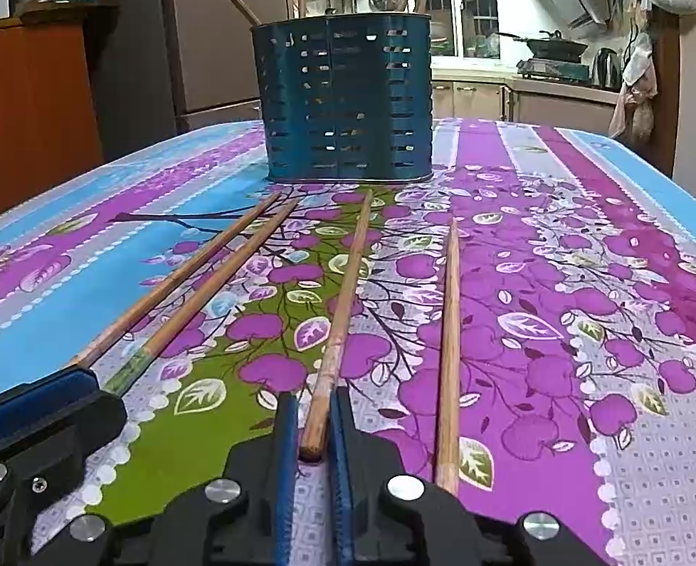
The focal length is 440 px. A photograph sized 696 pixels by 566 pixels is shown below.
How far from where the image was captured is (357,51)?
296mm

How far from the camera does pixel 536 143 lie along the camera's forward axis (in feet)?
1.688

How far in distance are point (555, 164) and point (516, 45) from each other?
3225mm

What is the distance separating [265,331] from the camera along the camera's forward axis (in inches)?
6.74

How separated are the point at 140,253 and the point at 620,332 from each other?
0.871 feet

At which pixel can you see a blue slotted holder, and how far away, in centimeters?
(345, 95), 31.8 centimeters

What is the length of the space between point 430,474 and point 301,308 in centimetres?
9.6

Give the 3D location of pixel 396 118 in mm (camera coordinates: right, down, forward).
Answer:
(39, -128, 322)

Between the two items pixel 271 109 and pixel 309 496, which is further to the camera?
pixel 271 109

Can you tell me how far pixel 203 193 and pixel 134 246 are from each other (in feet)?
0.374

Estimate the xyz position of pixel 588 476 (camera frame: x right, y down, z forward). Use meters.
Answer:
(0.069, 0.053, 0.100)

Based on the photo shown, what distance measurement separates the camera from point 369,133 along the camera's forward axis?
0.330 metres

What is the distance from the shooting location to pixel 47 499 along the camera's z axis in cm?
9.0

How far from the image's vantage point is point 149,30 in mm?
858

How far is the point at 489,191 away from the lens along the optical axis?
0.321 metres

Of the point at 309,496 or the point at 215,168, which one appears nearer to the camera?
the point at 309,496

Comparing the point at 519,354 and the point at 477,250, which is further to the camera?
the point at 477,250

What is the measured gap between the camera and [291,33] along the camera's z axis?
299 millimetres
